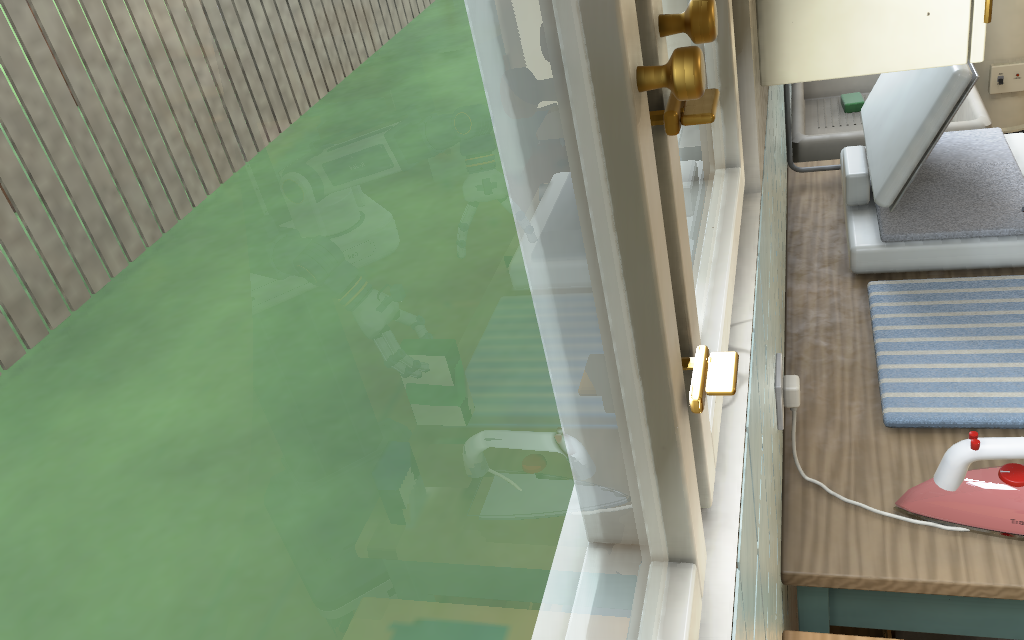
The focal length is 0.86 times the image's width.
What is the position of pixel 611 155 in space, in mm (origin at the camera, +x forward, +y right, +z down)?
(420, 47, -78)

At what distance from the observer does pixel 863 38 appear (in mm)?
1077

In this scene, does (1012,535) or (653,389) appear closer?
(653,389)

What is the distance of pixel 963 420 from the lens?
1.423 meters

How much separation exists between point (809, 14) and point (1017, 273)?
0.971 meters

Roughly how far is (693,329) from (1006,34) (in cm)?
394.2

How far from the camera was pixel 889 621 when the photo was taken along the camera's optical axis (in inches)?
51.83

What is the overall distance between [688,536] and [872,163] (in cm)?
155.4

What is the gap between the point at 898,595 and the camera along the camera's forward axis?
4.206 ft

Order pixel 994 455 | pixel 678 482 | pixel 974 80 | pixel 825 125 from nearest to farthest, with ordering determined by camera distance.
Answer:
pixel 678 482 → pixel 994 455 → pixel 974 80 → pixel 825 125

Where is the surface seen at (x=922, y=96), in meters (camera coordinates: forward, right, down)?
(1.724, 0.798, -0.435)

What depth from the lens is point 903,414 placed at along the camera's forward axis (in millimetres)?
1459

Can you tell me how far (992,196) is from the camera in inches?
72.56

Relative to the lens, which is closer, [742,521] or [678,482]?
[678,482]

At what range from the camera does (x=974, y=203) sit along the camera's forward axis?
183.4 cm

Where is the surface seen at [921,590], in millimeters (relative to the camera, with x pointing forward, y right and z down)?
(1224, 565, 373)

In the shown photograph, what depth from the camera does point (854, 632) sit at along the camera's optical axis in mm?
1841

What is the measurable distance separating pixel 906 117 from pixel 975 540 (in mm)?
896

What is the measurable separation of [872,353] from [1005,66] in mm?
2853

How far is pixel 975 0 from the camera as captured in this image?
1025mm

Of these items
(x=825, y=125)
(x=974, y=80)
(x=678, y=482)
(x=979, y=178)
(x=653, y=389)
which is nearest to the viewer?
(x=653, y=389)

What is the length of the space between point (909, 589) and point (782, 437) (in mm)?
335

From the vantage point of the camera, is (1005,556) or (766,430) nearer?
(766,430)
